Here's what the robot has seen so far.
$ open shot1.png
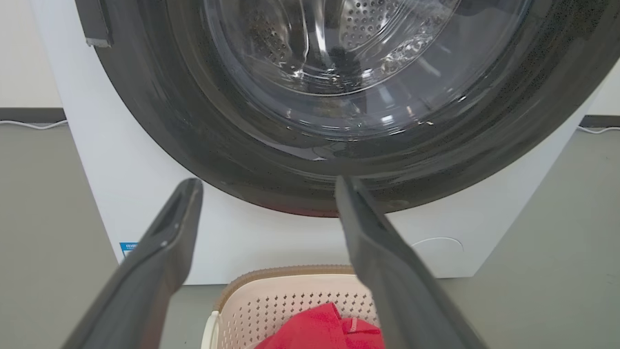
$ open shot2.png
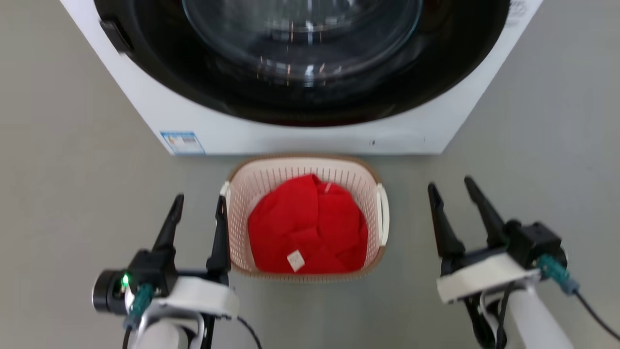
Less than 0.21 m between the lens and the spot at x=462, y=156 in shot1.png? no
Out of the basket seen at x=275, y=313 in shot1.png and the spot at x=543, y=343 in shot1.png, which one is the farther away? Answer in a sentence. Measured from the camera, the farther of the basket seen at x=275, y=313 in shot1.png and the spot at x=543, y=343 in shot1.png is the spot at x=543, y=343 in shot1.png.
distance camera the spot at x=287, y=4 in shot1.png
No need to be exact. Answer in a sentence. Relative to the camera, the spot at x=287, y=4 in shot1.png sits at a depth of 0.36 m.
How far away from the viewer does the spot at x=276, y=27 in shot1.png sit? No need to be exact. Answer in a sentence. The distance from the camera to the spot at x=276, y=27 in shot1.png is 0.37 m.
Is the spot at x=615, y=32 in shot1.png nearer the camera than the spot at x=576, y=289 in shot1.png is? yes
